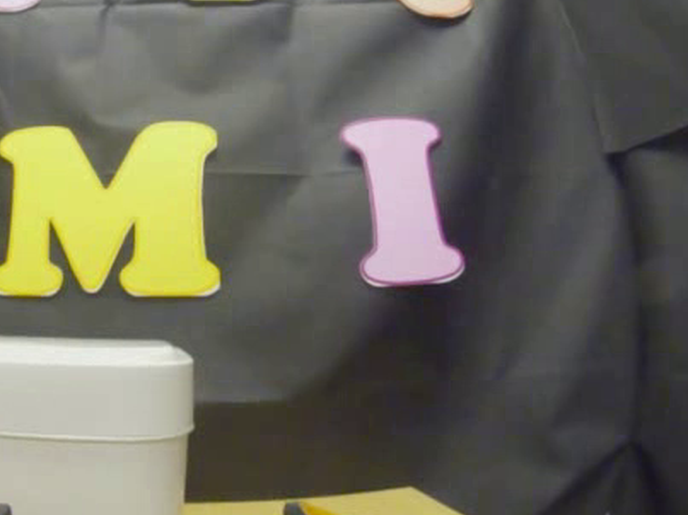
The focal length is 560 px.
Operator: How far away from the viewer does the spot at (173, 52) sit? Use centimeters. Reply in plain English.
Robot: Depth: 82.5 cm.
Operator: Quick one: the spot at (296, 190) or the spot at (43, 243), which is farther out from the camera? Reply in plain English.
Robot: The spot at (296, 190) is the farther one.
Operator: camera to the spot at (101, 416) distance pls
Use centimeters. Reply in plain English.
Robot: Maybe 24.9 cm.
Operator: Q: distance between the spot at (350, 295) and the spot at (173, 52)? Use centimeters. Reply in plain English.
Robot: Around 53.5 cm.
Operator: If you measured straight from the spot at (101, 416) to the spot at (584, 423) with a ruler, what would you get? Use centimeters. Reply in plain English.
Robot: That's roughly 86.8 cm.
